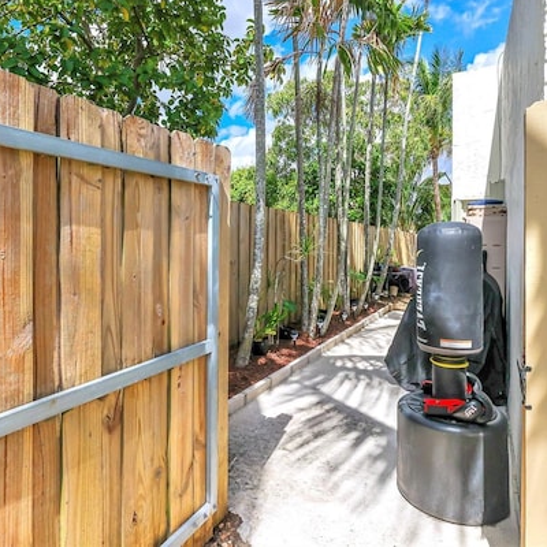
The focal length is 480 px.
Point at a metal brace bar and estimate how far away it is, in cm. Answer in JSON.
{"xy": [36, 142], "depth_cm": 154.2}
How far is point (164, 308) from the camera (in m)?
2.104
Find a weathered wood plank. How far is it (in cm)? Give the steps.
Pixel: (182, 335)
Endpoints: (177, 527), (182, 133)
Size in pixels = sqrt((182 - 177)^2 + (527 - 133)^2) = 394 px
True size: about 181.4 cm
Distance from the camera = focal length * true size / size in pixels = 480 * 181.4 / 394 = 221.0 cm
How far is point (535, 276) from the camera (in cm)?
197.1
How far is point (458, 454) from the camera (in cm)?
250.0
